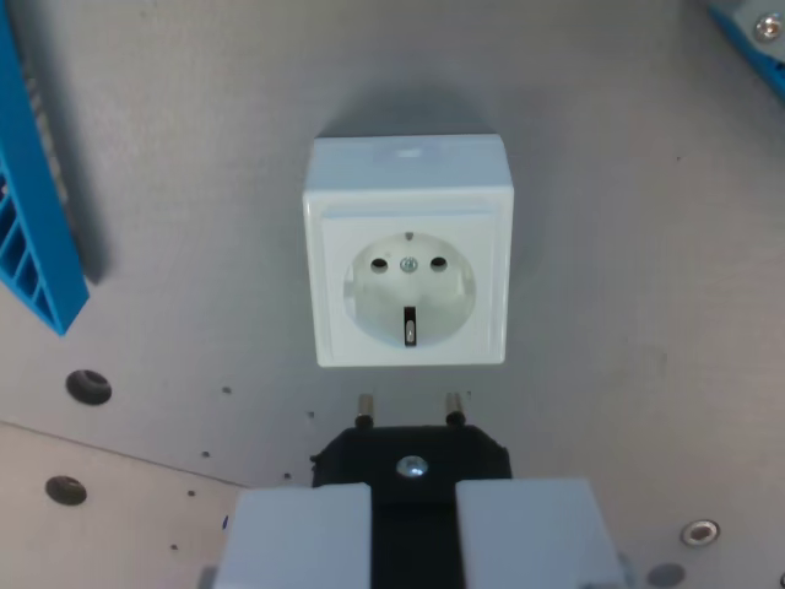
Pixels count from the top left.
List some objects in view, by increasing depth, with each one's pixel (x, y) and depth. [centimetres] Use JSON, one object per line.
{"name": "white power socket", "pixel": [409, 237], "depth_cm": 21.9}
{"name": "blue plastic bracket", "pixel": [39, 263], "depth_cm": 24.0}

